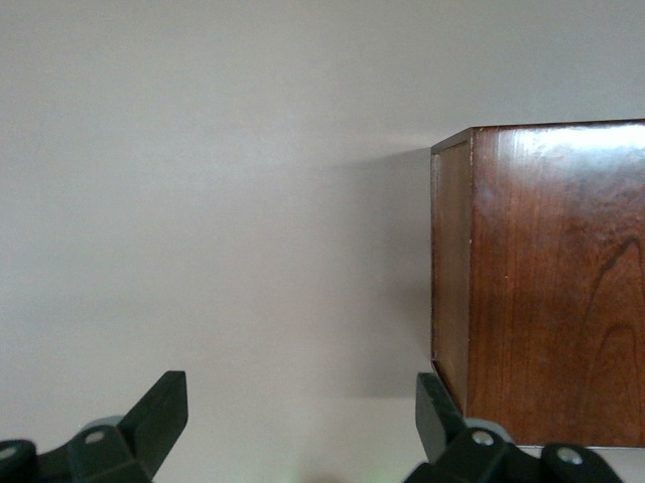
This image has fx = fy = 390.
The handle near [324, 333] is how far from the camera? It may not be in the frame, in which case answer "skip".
skip
Point to the box, then give the depth in millimetres. It may not be in the frame, in which case answer "skip".
[535, 281], 395 millimetres
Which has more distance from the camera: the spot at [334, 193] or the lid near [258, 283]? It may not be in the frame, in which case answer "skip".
skip
What is the true 3D distance from the spot at [590, 188] to the spot at [629, 261]?
84 millimetres.
